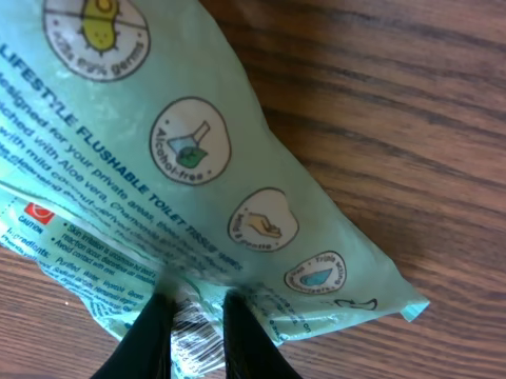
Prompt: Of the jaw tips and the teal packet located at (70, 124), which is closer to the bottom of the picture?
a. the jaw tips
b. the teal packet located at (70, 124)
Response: a. the jaw tips

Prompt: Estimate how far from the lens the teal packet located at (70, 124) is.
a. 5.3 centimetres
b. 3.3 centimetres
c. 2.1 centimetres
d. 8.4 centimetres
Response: a. 5.3 centimetres

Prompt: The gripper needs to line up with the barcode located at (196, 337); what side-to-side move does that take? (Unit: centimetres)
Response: 0.3 centimetres to the left

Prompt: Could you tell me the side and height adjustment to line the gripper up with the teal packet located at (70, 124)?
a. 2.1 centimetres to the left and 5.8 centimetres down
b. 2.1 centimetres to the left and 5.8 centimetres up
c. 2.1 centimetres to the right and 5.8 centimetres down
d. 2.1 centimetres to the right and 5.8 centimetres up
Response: b. 2.1 centimetres to the left and 5.8 centimetres up

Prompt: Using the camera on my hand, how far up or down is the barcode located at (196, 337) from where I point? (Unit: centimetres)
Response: 1.1 centimetres down

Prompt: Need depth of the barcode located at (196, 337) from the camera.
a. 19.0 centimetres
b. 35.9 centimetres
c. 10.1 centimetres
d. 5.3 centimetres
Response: c. 10.1 centimetres

